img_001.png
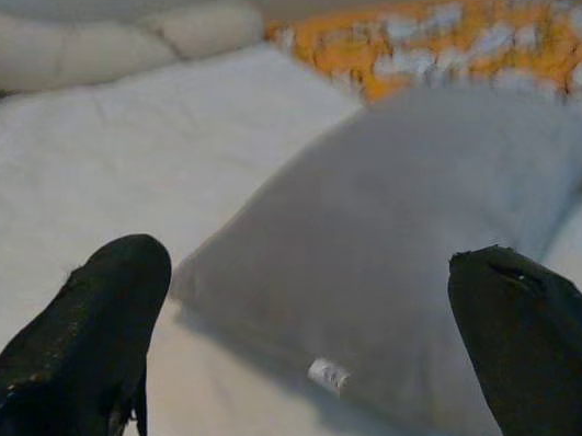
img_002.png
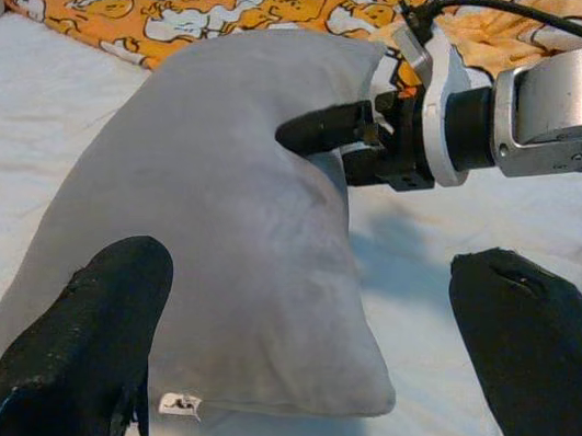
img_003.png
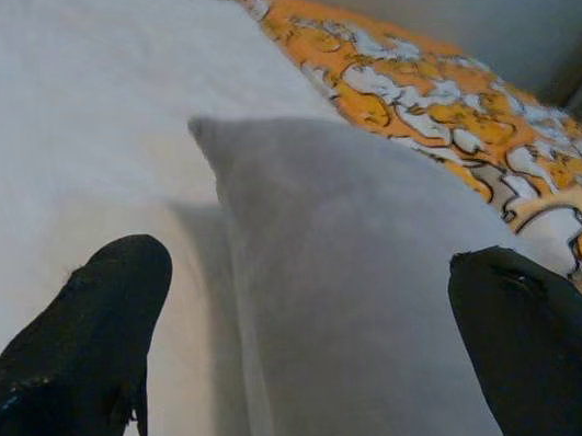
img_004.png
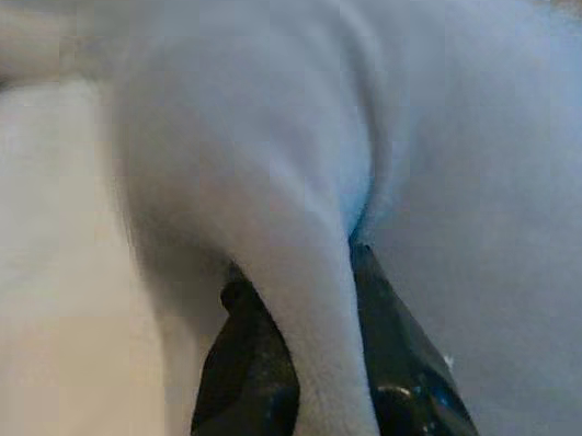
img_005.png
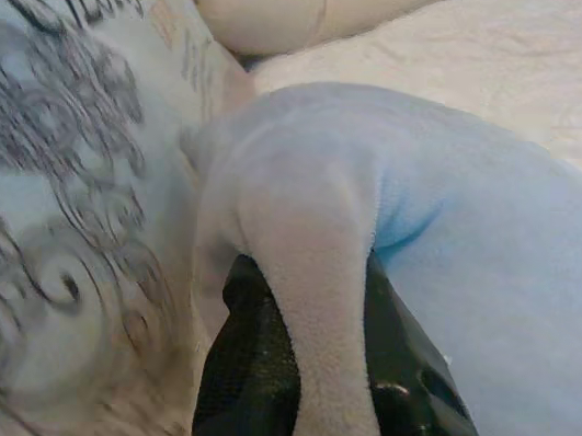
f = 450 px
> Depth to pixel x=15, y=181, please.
14.2 cm
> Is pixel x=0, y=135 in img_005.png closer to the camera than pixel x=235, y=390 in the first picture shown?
Yes
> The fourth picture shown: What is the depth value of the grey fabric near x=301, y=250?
6.4 cm
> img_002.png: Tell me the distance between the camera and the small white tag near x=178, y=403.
25.3 cm
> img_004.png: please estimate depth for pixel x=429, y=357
6.3 cm
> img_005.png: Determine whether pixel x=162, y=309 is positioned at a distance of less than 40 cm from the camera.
Yes
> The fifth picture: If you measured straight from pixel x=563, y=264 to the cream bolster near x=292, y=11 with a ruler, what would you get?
91.9 cm
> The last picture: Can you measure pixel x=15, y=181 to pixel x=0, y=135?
1.7 cm
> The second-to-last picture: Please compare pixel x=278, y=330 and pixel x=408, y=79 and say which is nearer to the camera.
Pixel x=278, y=330
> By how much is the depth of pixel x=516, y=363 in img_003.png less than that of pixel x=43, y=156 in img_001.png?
64.3 cm
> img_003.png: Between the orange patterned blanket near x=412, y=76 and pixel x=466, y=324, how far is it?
96.7 cm
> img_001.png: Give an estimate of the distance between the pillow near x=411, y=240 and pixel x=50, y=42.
98.5 cm
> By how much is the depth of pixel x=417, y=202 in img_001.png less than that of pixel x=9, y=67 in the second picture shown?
44.0 cm
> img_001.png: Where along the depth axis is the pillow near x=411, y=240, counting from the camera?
27.1 cm
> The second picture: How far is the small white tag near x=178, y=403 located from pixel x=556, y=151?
24.5 cm
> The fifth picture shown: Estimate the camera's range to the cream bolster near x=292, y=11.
92.8 cm
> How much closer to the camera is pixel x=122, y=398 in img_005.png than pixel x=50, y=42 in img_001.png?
81.0 cm
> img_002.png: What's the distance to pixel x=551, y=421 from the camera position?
6.9 cm
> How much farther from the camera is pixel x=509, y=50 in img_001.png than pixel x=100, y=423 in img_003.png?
84.1 cm
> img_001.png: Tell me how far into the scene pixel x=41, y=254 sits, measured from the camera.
50.3 cm
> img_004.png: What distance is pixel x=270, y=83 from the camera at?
8.7 cm
